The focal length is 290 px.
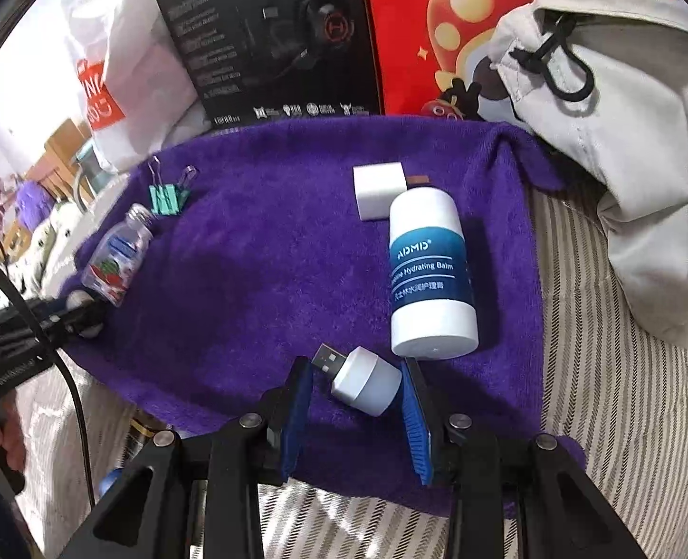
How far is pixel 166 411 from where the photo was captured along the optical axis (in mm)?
102

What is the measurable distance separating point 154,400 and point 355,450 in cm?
9.4

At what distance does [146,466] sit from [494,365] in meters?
0.133

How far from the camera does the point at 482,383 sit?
11.2 centimetres

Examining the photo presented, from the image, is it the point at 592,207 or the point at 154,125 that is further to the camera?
the point at 154,125

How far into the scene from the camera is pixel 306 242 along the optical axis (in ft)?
0.576

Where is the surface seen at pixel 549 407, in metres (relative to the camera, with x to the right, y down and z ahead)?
(0.098, 0.061, 0.105)

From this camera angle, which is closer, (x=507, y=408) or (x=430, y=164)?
(x=507, y=408)

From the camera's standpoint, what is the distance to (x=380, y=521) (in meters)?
0.095

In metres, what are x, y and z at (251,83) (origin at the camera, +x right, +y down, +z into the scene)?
(-0.094, -0.195, 0.233)

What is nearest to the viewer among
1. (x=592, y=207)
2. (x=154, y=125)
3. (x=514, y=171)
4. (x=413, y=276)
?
(x=413, y=276)

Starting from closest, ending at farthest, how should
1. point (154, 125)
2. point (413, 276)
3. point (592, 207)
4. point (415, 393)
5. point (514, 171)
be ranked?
point (415, 393) < point (413, 276) < point (514, 171) < point (592, 207) < point (154, 125)

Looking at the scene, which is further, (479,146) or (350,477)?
(479,146)

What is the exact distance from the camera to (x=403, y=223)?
132 mm

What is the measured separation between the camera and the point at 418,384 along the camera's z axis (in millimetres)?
94

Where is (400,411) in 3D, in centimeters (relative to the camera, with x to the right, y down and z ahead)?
(2.4, 5.7, 11.5)

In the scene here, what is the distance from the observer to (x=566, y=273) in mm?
137

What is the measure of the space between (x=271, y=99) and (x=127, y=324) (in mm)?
241

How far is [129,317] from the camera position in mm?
177

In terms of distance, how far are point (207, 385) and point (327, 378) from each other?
70mm

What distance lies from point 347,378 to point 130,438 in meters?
0.147

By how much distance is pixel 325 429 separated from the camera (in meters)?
0.118

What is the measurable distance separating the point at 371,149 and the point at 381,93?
6.9 centimetres
